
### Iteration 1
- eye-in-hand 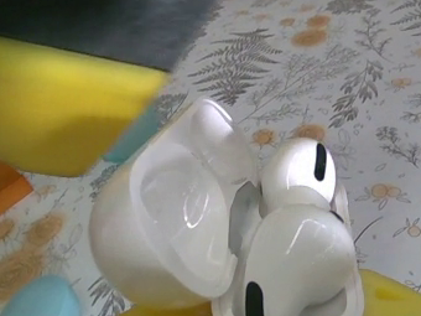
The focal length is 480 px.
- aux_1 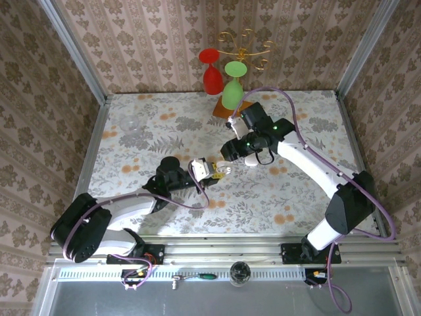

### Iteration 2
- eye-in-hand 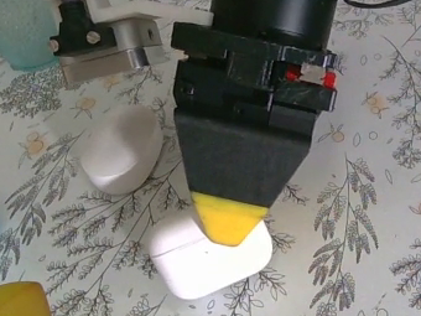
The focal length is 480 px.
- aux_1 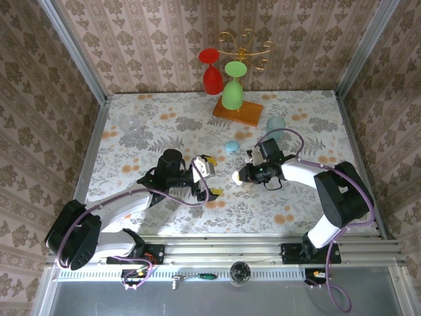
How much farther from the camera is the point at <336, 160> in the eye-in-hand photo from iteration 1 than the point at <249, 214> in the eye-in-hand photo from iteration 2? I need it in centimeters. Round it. 15 cm
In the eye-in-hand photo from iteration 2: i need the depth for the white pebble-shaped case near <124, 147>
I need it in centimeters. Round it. 30 cm
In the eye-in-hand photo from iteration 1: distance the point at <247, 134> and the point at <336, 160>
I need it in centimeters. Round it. 9 cm
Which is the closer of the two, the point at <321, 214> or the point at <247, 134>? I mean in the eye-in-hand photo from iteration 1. the point at <321, 214>
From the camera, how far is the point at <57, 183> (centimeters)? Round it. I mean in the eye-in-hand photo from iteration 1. 44 cm
